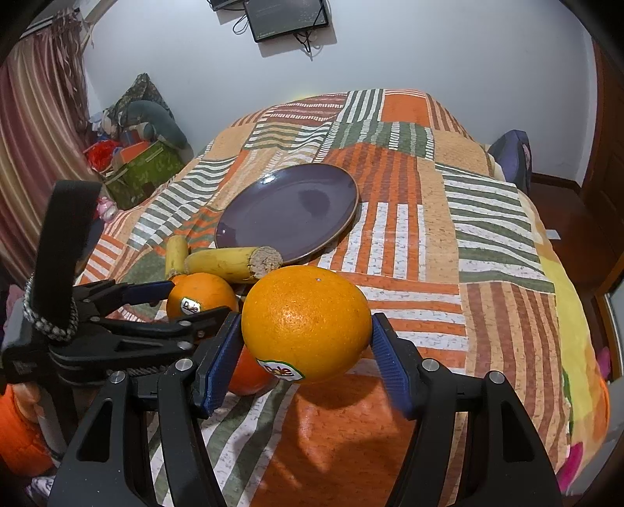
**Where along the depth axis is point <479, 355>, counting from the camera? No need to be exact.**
approximately 13 cm

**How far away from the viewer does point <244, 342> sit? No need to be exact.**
approximately 11 cm

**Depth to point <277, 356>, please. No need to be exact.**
approximately 9 cm

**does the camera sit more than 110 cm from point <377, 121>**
no

